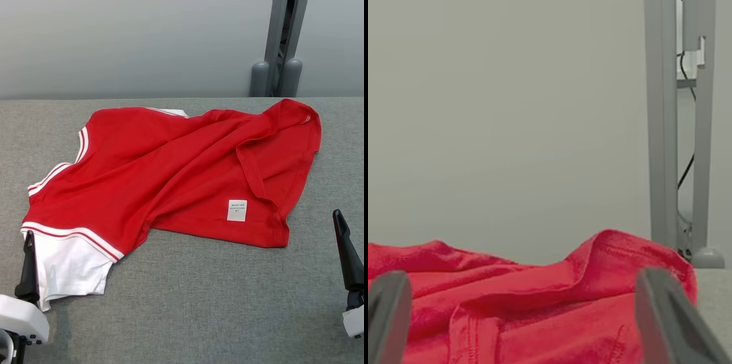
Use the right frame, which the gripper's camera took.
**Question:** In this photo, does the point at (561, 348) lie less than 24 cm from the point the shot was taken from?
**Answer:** no

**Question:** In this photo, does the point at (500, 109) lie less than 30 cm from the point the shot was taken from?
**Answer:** no

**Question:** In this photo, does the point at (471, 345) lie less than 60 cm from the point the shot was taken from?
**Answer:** yes

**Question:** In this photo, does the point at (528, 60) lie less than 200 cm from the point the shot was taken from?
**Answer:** yes

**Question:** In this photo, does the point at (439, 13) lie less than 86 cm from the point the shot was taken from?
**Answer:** yes

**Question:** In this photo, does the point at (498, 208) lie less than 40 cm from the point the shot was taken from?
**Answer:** no

